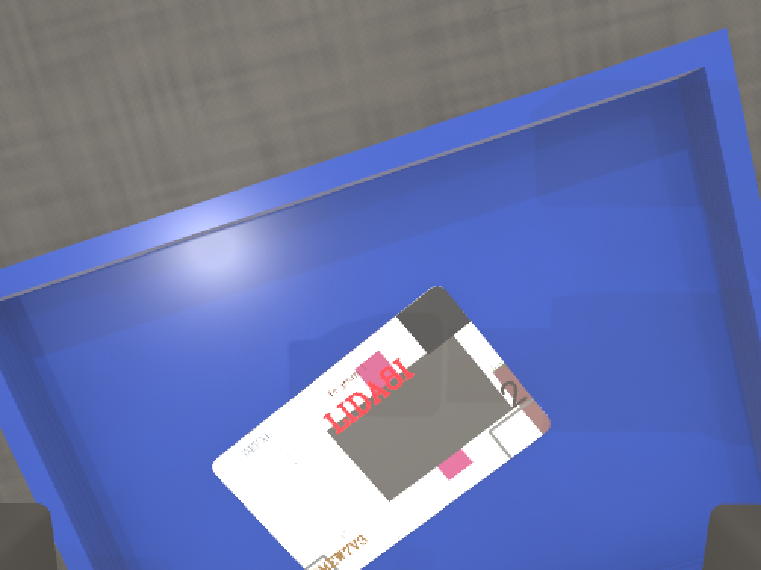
<question>Is pixel [248, 281] left or right of the robot hand?
[A] left [B] right</question>
<answer>[A]</answer>
<question>How far should the fingers shift up or down, in the wrist frame, to be in line with the tray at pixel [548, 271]?
[A] 3.3 cm up [B] 3.3 cm down</question>
<answer>[A]</answer>
<question>What's the range from the camera to the tray?
[A] 7.4 cm [B] 14.9 cm [C] 29.9 cm</question>
<answer>[B]</answer>
<question>How far the fingers are from the card?
[A] 2.9 cm [B] 1.8 cm [C] 4.8 cm [D] 7.9 cm</question>
<answer>[D]</answer>
<question>Where do I need to move, side to side and up and down, to be pointing at pixel [658, 73]?
[A] 6.5 cm to the right, 8.2 cm down [B] 6.5 cm to the left, 8.2 cm up [C] 6.5 cm to the left, 8.2 cm down [D] 6.5 cm to the right, 8.2 cm up</question>
<answer>[D]</answer>
